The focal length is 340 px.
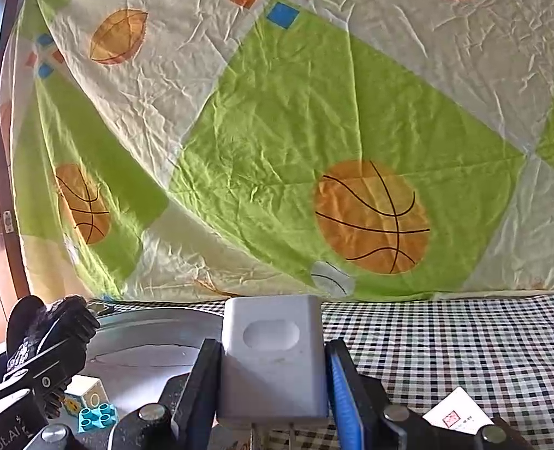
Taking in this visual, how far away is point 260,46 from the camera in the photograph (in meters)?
0.43

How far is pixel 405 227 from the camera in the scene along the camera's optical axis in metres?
0.42

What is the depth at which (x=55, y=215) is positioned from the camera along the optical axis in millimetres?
598

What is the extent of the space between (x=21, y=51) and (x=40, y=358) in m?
0.82

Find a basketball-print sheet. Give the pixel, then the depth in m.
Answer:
(350, 131), 0.420 m

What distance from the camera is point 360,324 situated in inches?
15.98

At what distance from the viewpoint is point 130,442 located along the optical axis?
5.8 centimetres

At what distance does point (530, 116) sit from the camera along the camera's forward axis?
13.58 inches

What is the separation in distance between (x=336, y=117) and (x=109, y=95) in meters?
0.39

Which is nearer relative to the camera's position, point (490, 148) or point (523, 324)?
point (523, 324)

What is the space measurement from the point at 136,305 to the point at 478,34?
0.72 m

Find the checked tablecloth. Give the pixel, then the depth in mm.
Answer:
(512,350), 279 mm

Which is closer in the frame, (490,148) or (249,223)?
(490,148)

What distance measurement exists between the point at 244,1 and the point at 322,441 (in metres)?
0.55

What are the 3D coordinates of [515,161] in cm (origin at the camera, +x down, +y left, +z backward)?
(-9.5, -31.9, -36.3)

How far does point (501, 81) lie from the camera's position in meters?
0.35

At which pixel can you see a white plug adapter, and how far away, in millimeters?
(272, 358), 104 millimeters

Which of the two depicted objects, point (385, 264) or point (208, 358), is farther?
point (385, 264)

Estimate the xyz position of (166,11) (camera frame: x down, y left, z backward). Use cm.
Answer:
(-36.6, 18.2, -46.1)

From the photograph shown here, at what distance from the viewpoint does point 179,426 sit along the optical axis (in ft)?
0.22
